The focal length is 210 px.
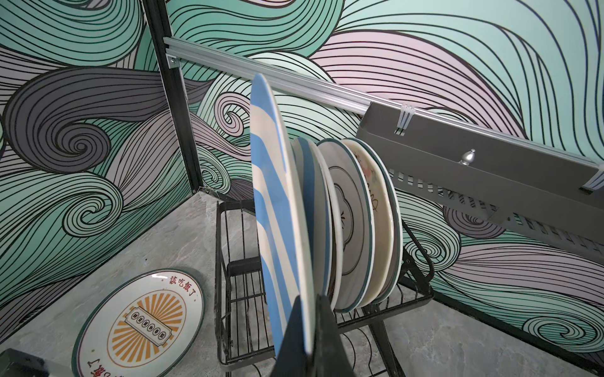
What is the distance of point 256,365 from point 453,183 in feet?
1.386

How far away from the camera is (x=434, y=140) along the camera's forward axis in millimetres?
355

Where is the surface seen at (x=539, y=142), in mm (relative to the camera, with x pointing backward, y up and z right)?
(-336, 65, 363)

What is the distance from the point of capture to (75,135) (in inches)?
15.99

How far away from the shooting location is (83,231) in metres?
0.473

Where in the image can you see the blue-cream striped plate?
[274,228]

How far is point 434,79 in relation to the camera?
0.346 m

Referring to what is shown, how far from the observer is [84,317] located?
406 mm

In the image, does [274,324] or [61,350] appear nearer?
[274,324]

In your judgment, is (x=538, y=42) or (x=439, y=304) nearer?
(x=538, y=42)

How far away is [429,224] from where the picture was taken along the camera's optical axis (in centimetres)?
49.5

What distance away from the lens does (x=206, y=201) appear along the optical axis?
0.661 m

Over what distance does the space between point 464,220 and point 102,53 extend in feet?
2.585

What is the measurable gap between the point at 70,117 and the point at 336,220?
532mm

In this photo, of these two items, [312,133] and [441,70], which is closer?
[441,70]

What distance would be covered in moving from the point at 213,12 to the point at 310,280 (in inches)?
21.03

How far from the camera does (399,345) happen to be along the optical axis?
447 millimetres

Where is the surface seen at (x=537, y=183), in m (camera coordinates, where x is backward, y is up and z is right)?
(-0.330, 0.003, 0.353)
